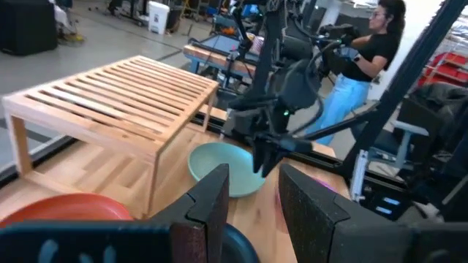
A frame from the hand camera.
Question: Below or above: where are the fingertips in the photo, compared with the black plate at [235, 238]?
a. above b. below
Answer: a. above

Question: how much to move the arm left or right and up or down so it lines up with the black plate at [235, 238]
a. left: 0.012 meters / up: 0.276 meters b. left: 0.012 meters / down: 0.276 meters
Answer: b. left: 0.012 meters / down: 0.276 meters

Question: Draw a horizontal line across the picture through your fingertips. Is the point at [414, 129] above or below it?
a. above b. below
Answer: a. above

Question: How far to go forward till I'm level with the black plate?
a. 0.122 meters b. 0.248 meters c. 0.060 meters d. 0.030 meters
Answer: b. 0.248 meters

